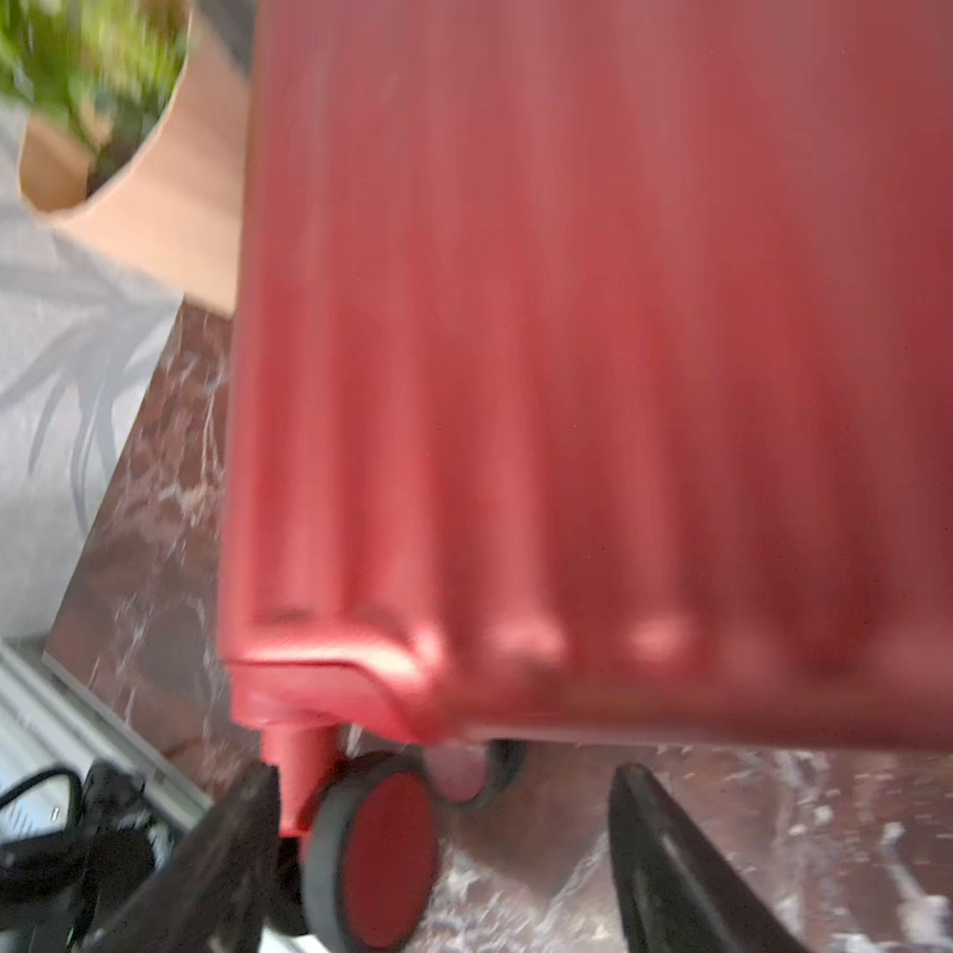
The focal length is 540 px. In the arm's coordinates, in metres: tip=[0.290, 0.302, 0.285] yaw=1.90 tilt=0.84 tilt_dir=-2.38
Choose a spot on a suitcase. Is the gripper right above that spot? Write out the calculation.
Suitcase: at (724, 408)
Where the gripper would land: (526, 742)
Gap right in the picture ≈ 0.054 m
Gap up in the picture ≈ 0.072 m
Picture right, in the arm's axes = (cos(yaw), sin(yaw)) = (cos(1.90), sin(1.90)) = (-0.323, 0.946)
Picture up, in the arm's axes = (-sin(yaw), cos(yaw)) = (-0.946, -0.323)
Move = gap right × picture right + gap up × picture up = 0.054 × (-0.323, 0.946) + 0.072 × (-0.946, -0.323) = (-0.086, 0.028) m
Target = tip + move = (0.290, 0.302) + (-0.086, 0.028) = (0.204, 0.330) m
Distance to move = √((-0.086)² + 0.028²) = 0.090 m
Lined up (within 0.02 m)? 0.090 ≥ 0.02, so no
